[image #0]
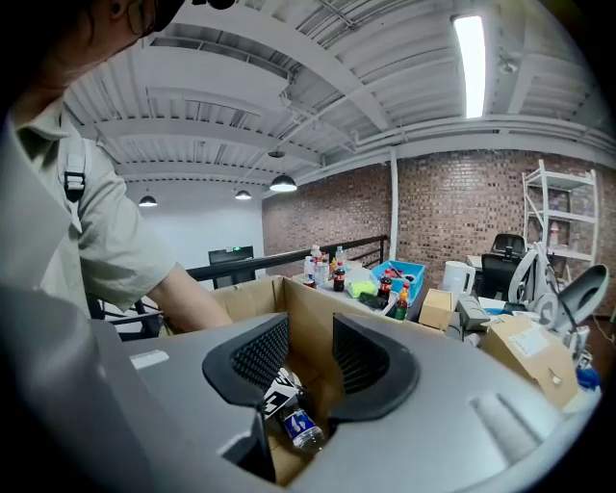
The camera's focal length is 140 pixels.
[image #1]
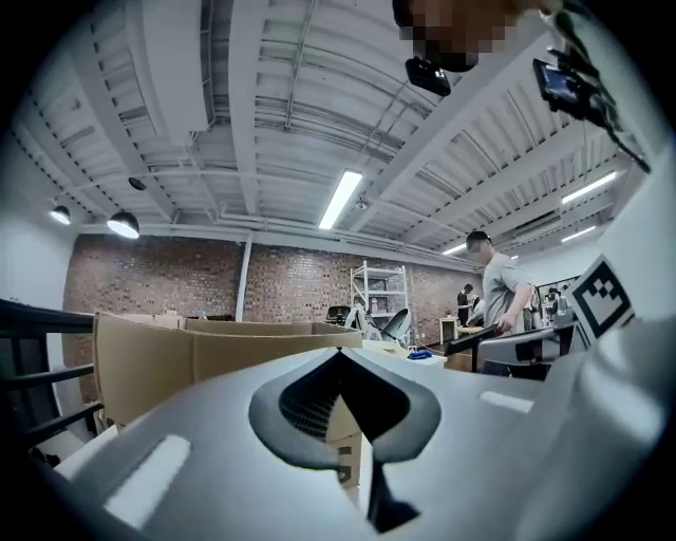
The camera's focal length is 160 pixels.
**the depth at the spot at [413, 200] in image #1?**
8.6 ft

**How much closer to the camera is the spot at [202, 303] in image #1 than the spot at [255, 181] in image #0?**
9.5 ft

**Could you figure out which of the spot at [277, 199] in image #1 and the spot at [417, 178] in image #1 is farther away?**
the spot at [277, 199] in image #1

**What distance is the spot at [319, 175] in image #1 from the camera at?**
7.0 ft

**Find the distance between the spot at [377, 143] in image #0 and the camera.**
6.8 ft

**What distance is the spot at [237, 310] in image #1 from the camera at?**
7.9 ft

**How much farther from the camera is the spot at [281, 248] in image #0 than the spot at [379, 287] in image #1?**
5.9 ft

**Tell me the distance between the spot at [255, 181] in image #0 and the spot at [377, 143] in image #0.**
15.0 ft

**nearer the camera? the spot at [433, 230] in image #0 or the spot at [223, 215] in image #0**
the spot at [433, 230] in image #0

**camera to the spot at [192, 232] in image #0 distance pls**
14.9 ft

